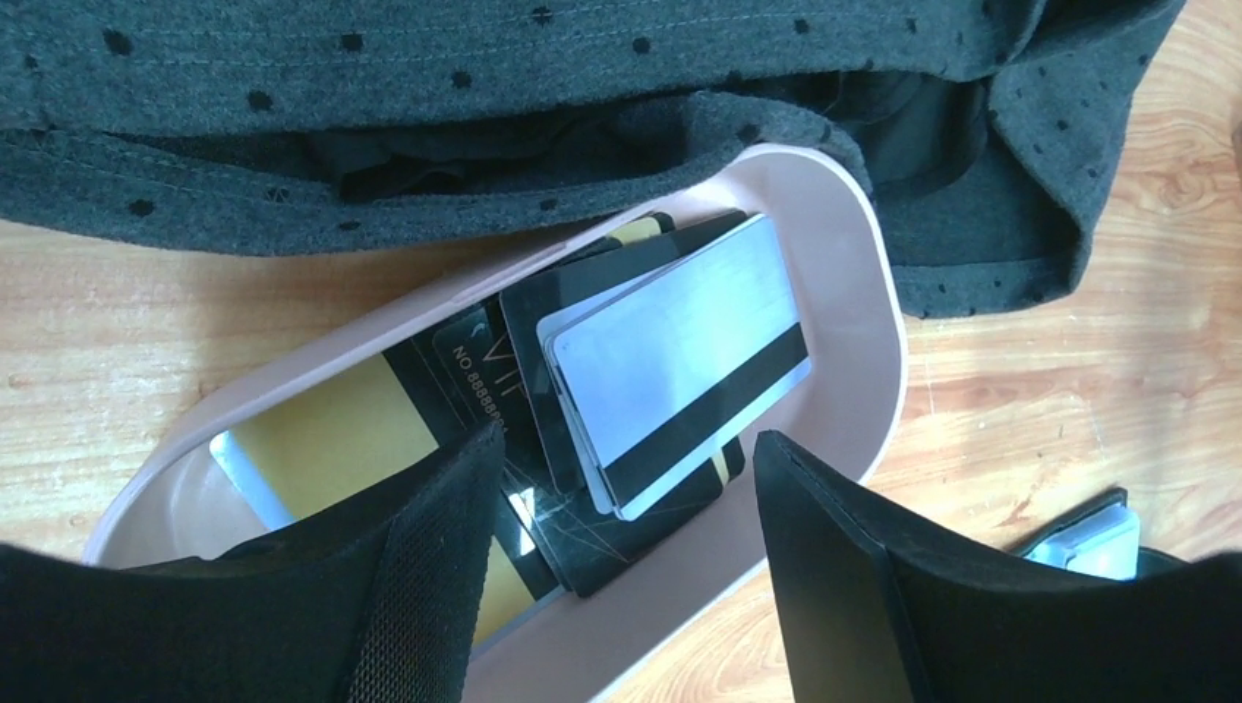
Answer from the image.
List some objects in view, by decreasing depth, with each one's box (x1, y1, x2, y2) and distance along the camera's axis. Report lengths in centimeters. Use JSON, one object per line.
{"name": "dark gray dotted cloth", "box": [0, 0, 1182, 316], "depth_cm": 23.0}
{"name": "black plastic card", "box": [504, 439, 745, 598], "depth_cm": 17.2}
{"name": "black and silver object", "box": [539, 215, 810, 520], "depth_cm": 17.0}
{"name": "black plastic card", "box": [384, 297, 565, 583], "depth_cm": 15.1}
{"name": "black plastic card", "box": [431, 299, 554, 489], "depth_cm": 15.0}
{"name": "black plastic card", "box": [382, 338, 562, 600], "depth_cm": 15.0}
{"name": "black plastic card", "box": [499, 211, 747, 494], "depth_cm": 14.8}
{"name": "white plastic tray", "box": [83, 145, 907, 703], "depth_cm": 13.2}

